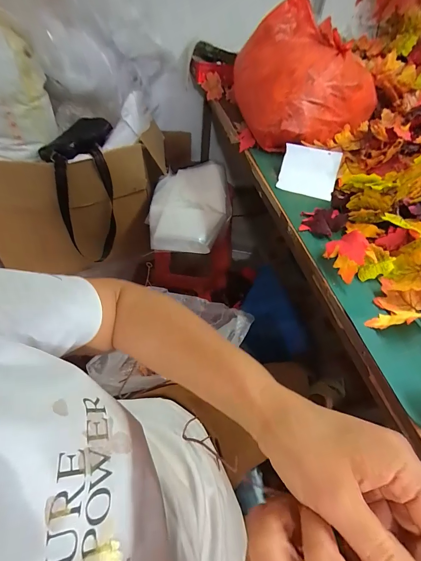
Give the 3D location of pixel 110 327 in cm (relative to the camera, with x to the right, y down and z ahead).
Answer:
(-10.8, 5.1, 31.9)

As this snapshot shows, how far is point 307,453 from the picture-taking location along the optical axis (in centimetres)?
16.3

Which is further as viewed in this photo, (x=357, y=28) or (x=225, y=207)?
(x=357, y=28)

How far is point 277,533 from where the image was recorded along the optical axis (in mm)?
156

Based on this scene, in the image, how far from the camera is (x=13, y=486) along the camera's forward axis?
176 millimetres

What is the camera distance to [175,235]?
3.407ft

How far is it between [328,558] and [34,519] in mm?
171

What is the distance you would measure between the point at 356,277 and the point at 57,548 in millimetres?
551

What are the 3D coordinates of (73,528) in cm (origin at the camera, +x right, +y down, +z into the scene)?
(-9.3, 16.9, 20.1)

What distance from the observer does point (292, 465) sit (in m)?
0.17

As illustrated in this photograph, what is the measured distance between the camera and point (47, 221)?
3.754ft

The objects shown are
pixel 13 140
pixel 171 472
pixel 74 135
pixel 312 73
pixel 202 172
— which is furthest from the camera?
pixel 202 172

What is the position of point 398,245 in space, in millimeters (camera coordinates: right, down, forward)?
(374, -70, 587)

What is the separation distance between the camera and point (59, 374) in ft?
0.83

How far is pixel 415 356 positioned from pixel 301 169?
525 millimetres

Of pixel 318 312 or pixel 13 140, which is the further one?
pixel 318 312

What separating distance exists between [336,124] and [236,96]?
363 mm

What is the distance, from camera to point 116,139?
104.7 centimetres

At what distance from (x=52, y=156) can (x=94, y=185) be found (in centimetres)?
15.2

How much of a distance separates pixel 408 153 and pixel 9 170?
119.0 cm

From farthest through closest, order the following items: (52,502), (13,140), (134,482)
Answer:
(13,140), (134,482), (52,502)

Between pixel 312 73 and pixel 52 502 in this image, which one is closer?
pixel 52 502

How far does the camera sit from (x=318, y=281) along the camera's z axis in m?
0.56
